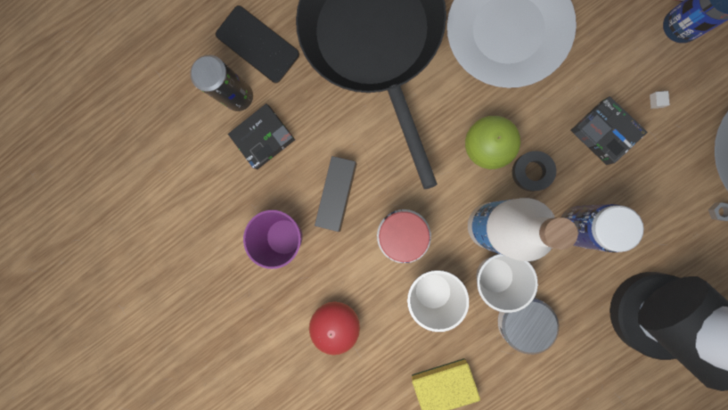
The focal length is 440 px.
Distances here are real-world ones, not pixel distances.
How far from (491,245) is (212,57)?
466 mm

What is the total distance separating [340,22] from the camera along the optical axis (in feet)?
2.440

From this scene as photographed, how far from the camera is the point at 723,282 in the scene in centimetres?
69.8

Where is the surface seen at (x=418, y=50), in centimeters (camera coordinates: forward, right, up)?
(73.4, 9.0, 25.7)

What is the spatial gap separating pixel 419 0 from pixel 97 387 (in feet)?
2.827

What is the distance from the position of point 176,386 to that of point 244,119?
0.471m

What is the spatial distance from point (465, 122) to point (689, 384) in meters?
0.531

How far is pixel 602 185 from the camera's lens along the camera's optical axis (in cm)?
71.4

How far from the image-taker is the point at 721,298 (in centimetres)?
56.3

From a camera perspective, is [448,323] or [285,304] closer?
[448,323]

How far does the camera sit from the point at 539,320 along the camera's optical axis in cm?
68.1

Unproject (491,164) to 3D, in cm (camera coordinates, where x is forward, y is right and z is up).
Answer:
(67.0, 19.1, 6.1)

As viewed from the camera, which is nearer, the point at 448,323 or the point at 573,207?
the point at 448,323

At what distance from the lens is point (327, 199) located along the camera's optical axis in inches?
27.93

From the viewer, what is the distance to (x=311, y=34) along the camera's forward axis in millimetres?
734

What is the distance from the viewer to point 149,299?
0.760 meters
